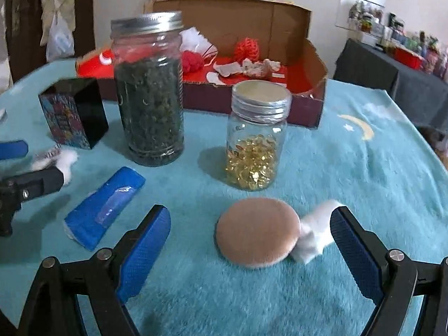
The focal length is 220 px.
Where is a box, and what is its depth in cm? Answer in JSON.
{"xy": [72, 106], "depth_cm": 15.8}
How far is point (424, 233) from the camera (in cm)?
14.2
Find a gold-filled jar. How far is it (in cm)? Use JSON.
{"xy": [259, 103], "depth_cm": 13.3}
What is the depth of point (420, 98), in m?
0.63
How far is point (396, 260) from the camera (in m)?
0.06
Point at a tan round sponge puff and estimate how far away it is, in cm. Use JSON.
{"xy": [257, 232], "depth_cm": 12.3}
